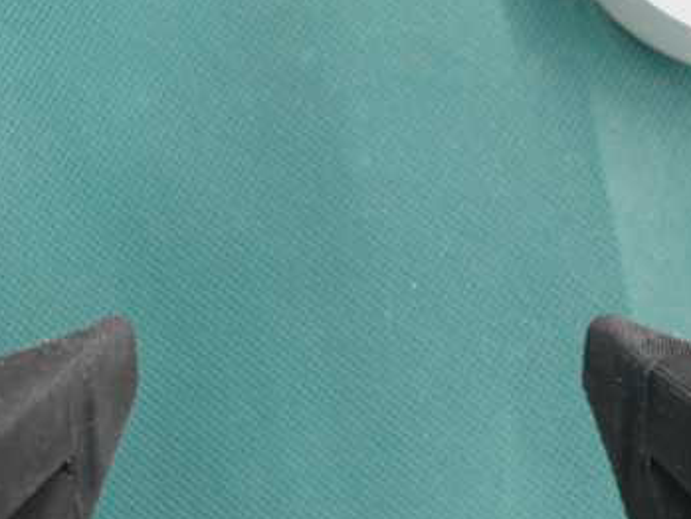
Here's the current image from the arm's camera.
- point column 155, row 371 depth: 231 millimetres.
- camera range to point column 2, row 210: 237 millimetres.
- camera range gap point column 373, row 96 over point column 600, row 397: 82 millimetres.
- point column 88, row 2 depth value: 242 millimetres.
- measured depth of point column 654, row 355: 137 millimetres.
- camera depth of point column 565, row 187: 235 millimetres.
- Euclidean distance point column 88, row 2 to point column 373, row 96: 58 millimetres.
